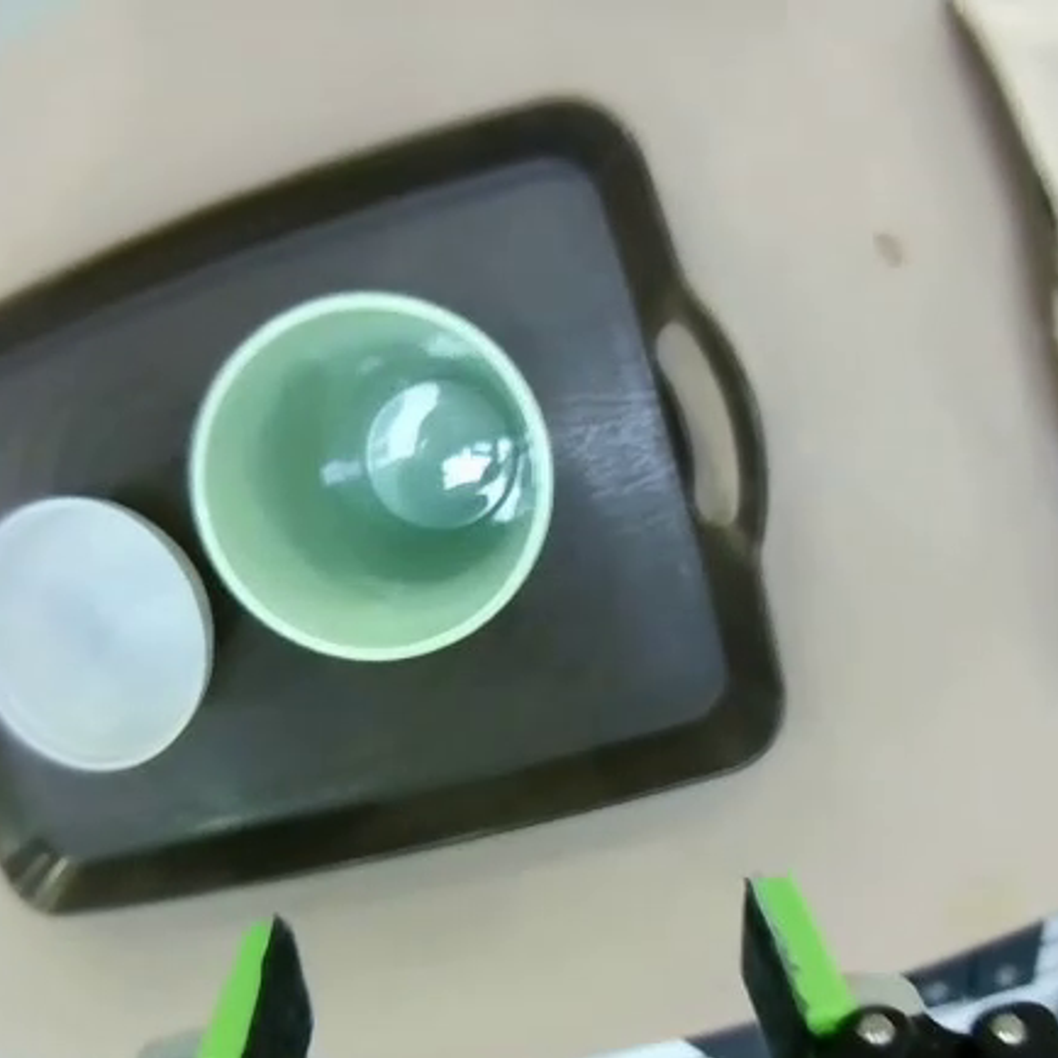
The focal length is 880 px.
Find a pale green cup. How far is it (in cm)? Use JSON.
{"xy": [369, 464], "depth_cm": 33.1}
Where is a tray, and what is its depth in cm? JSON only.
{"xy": [625, 681], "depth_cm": 36.7}
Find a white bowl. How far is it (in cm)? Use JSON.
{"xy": [88, 639], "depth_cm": 35.2}
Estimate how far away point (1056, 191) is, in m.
0.269
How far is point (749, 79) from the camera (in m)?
0.299
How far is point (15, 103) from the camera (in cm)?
31.9
